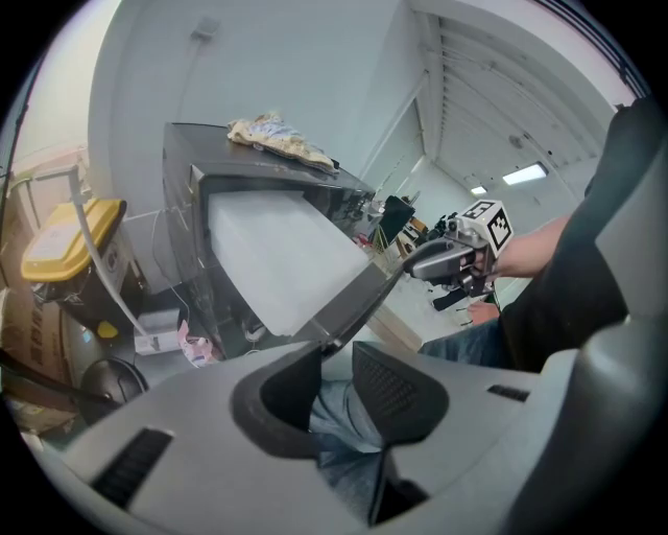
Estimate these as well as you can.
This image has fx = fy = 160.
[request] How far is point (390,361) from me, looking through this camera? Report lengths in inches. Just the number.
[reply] 2.8
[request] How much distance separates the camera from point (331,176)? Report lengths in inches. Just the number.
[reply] 14.8
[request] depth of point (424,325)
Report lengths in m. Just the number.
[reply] 2.297
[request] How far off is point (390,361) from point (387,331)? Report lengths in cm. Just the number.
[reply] 202.5
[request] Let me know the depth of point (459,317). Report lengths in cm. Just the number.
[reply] 308.1
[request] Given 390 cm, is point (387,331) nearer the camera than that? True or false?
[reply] True
